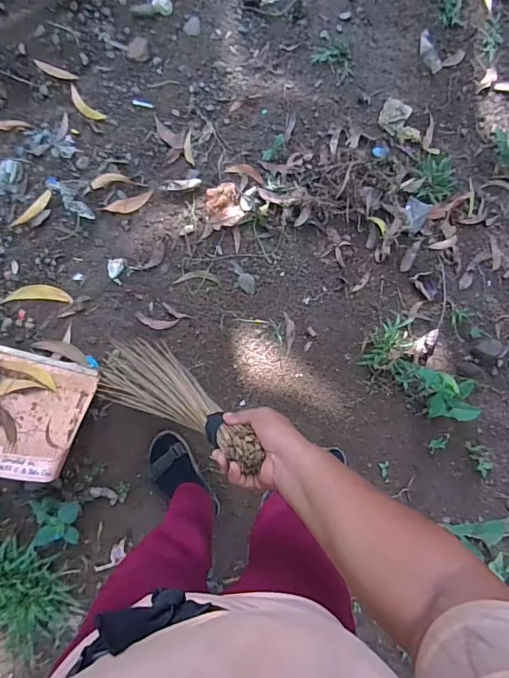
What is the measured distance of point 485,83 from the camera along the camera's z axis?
4.235ft

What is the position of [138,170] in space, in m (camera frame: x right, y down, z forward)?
(-0.308, -0.450, 1.220)

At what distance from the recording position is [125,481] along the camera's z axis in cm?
114.2

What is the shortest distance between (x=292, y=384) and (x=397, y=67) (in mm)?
956

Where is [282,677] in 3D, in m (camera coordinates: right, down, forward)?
(0.013, 0.156, 0.215)

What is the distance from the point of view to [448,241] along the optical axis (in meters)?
1.248

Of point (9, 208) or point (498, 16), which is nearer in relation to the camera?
point (9, 208)

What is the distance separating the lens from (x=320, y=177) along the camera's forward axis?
1.199 m

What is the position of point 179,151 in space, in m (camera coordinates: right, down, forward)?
(-0.202, -0.506, 1.228)

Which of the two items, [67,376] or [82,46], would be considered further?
[82,46]

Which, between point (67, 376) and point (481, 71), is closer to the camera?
point (67, 376)

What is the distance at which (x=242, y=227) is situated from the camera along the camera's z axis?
1.212 metres

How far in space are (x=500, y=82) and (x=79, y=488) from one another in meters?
1.615

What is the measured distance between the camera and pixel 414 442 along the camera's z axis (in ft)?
4.015

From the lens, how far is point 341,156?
3.943 ft

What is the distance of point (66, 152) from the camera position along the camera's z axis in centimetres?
120.5

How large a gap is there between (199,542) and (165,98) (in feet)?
3.644

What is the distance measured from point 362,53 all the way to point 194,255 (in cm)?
75.4

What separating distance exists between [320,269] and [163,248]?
16.50 inches

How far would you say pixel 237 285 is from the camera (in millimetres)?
1200

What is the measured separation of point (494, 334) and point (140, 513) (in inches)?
41.91
